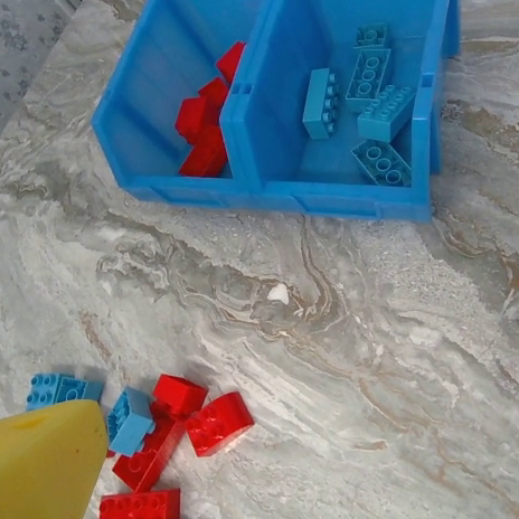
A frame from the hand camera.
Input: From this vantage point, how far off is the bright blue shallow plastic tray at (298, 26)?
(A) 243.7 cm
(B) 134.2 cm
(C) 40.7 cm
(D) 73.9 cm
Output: C
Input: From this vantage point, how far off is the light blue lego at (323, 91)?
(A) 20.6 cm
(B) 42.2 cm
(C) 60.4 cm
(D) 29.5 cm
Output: B
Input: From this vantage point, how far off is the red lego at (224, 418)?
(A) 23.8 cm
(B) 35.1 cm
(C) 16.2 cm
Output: B
